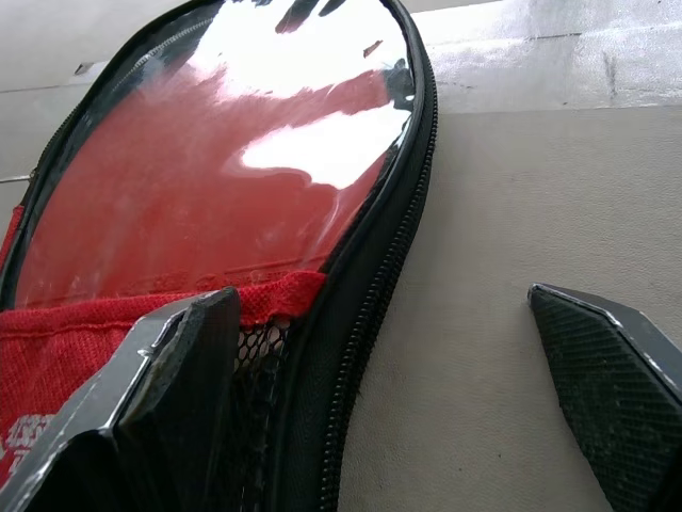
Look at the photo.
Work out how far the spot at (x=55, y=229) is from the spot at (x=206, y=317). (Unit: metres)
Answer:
0.11 metres.
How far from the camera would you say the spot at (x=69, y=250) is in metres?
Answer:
0.14 metres.
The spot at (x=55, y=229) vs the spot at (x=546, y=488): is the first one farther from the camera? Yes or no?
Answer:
Yes.
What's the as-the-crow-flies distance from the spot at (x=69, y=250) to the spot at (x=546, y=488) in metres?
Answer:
0.15 metres.
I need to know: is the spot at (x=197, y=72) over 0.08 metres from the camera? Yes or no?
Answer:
Yes.
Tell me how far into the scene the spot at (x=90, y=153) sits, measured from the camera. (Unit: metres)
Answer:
0.17 metres.
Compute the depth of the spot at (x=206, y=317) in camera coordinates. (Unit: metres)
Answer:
0.08 metres.
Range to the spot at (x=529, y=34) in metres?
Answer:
0.15 metres.
